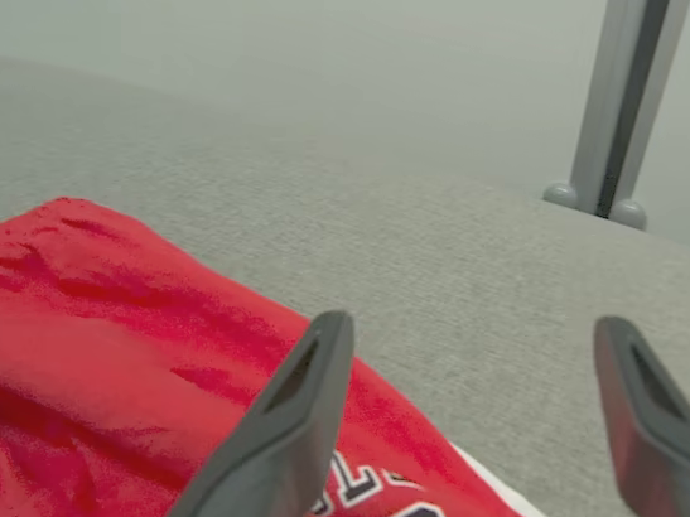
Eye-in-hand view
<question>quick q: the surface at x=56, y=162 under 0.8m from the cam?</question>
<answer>Yes.</answer>
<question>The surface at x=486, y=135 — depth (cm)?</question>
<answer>68.4cm.</answer>
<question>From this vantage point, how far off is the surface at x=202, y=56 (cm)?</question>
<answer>87.3cm.</answer>
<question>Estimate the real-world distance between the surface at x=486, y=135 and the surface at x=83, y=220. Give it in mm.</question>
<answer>497mm.</answer>
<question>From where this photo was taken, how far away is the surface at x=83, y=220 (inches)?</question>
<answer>11.0in.</answer>
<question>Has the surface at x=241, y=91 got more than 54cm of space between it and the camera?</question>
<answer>Yes.</answer>
